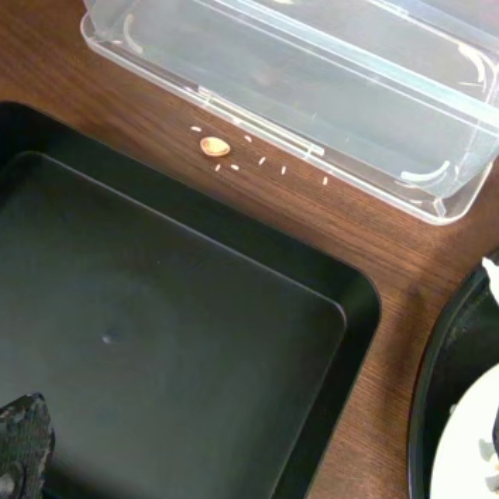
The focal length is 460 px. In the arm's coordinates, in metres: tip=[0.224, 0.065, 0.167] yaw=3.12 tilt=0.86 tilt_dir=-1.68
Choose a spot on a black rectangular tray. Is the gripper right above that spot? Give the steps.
Black rectangular tray: pixel (45, 274)
Where the gripper would land: (246, 434)
Offset right in the picture: about -0.127 m
Offset up in the picture: about 0.091 m
Picture right, in the arm's axes = (cos(yaw), sin(yaw)) = (cos(3.12), sin(3.12)) = (-1.000, 0.022)
Picture up, in the arm's axes = (-sin(yaw), cos(yaw)) = (-0.022, -1.000)
Move = offset right * picture right + offset up * picture up = -0.127 * (-1.000, 0.022) + 0.091 * (-0.022, -1.000) = (0.125, -0.094) m
Target = tip + move = (0.224, 0.065) + (0.125, -0.094) = (0.349, -0.029) m
Length of the move = sqrt(0.125^2 + (-0.094)^2) = 0.156 m
Lined up (within 0.02 m)? 0.156 >= 0.02, so no
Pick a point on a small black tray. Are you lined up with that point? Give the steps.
Small black tray: pixel (478, 336)
Where the gripper would land: (246, 434)
Offset right in the picture: about 0.146 m
Offset up in the picture: about 0.059 m
Picture right, in the arm's axes = (cos(yaw), sin(yaw)) = (cos(3.12), sin(3.12)) = (-1.000, 0.022)
Picture up, in the arm's axes = (-sin(yaw), cos(yaw)) = (-0.022, -1.000)
Move = offset right * picture right + offset up * picture up = 0.146 * (-1.000, 0.022) + 0.059 * (-0.022, -1.000) = (-0.147, -0.056) m
Target = tip + move = (0.224, 0.065) + (-0.147, -0.056) = (0.077, 0.009) m
Length of the move = sqrt((-0.147)^2 + (-0.056)^2) = 0.157 m
Lined up (within 0.02 m)? 0.157 >= 0.02, so no
